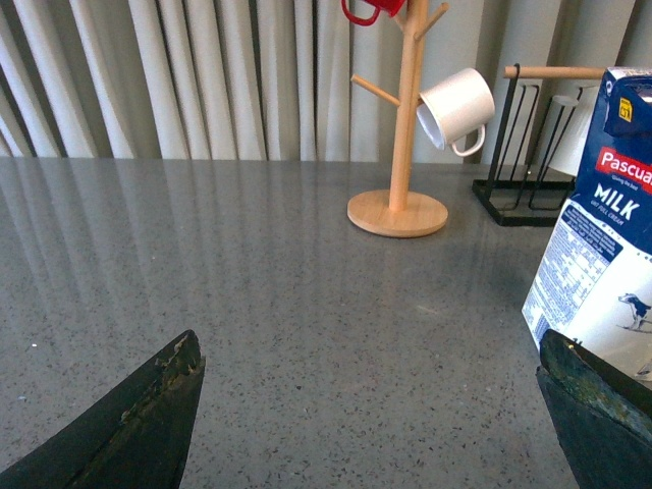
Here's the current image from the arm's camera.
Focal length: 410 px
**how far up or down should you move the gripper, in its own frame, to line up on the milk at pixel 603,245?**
Down: 5.6 cm.

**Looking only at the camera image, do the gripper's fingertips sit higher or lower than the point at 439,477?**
Higher.

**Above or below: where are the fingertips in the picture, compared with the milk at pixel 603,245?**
Below.

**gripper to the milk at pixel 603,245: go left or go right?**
Right.

